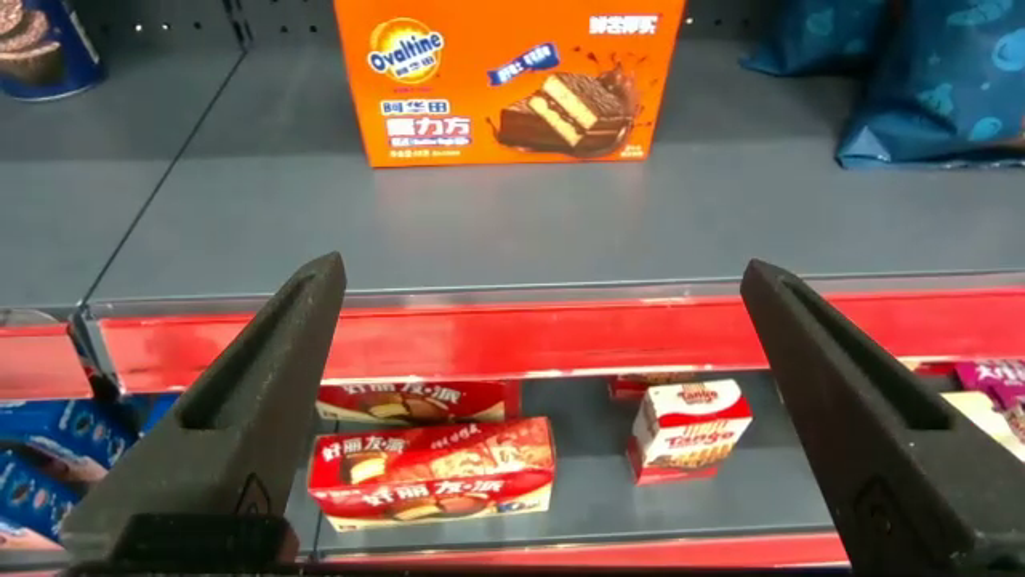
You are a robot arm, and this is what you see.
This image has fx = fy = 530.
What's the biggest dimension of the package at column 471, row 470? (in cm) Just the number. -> 24.2
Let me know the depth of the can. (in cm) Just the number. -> 38.1
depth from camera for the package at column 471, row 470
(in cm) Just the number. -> 51.8
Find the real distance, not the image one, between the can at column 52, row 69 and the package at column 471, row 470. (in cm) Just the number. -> 47.3
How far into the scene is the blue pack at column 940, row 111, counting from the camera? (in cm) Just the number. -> 30.8
